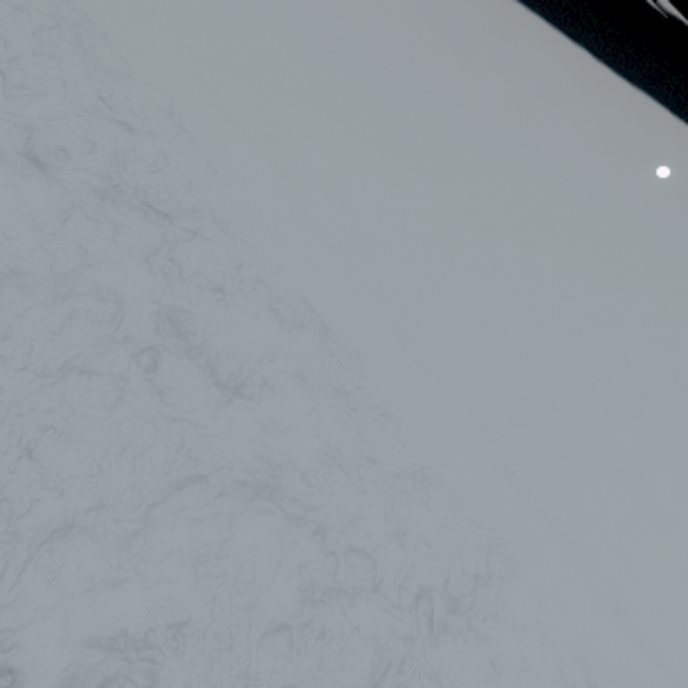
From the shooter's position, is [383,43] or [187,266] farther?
[383,43]

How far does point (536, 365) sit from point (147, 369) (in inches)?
75.7

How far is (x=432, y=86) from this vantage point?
3.96 m

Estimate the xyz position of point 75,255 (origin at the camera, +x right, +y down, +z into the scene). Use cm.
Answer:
(-75, -26, 201)

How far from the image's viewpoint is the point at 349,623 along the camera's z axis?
206 cm

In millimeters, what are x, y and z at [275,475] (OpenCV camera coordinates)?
(-191, 344, 2124)

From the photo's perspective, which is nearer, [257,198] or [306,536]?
[306,536]

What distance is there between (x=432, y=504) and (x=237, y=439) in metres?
0.76

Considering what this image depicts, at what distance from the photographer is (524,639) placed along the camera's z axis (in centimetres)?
248

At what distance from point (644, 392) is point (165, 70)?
2.79 metres

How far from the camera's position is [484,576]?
2486 millimetres

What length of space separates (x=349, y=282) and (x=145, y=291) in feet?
3.08

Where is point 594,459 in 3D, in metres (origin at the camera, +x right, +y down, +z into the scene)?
(1.08, 0.47, 3.26)

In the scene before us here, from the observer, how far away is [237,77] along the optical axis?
9.68 feet

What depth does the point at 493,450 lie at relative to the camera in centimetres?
289

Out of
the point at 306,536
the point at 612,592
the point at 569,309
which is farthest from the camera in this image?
the point at 569,309

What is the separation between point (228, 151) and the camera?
2.71m

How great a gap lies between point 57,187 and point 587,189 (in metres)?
3.54

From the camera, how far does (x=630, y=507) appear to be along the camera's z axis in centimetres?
325

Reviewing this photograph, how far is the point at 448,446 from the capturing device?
2750mm

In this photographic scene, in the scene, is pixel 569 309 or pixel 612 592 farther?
pixel 569 309

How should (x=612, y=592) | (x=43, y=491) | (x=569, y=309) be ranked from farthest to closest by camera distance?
(x=569, y=309) > (x=612, y=592) > (x=43, y=491)

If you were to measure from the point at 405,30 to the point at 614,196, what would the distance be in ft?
6.01
